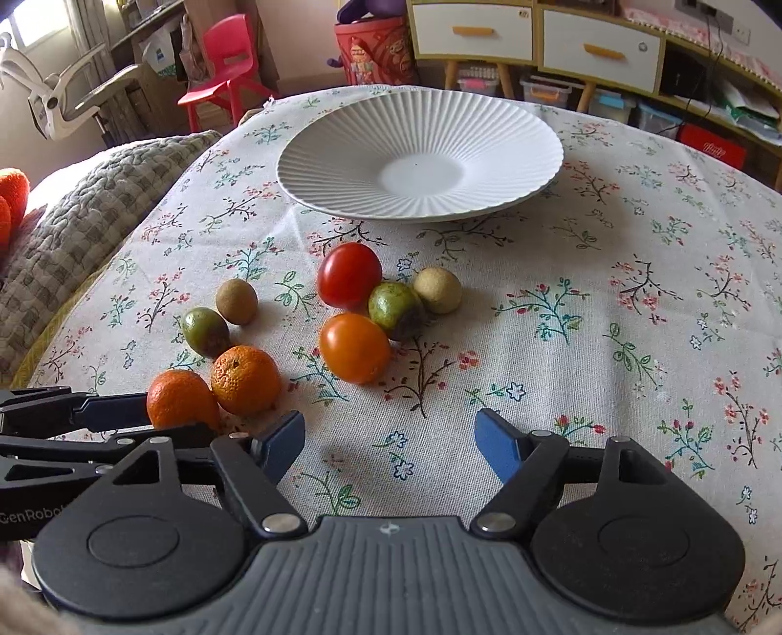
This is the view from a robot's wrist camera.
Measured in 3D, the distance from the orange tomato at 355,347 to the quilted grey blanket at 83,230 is 36.2 centimeters.
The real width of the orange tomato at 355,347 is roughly 3.8 centimeters.
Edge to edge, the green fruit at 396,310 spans 3.0 centimeters.
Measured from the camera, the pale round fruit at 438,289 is 18.3 centimeters away.
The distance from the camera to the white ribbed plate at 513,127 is 25.0 centimeters.
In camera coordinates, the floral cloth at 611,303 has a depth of 18.0 centimeters.
